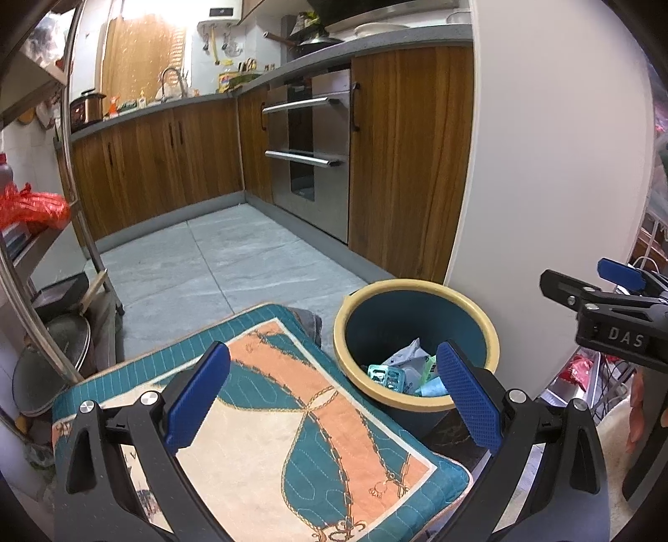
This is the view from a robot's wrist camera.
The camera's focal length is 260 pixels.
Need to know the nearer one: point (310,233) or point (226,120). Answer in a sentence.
It looks like point (310,233) is nearer.
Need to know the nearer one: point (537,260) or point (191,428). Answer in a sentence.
It looks like point (191,428) is nearer.
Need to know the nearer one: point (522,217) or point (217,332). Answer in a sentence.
It looks like point (522,217) is nearer.
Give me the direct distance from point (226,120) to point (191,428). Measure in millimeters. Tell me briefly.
1714 millimetres
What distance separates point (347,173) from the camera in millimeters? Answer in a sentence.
That's 764 millimetres.
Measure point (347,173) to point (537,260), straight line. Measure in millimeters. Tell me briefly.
Somewhere around 607 millimetres.
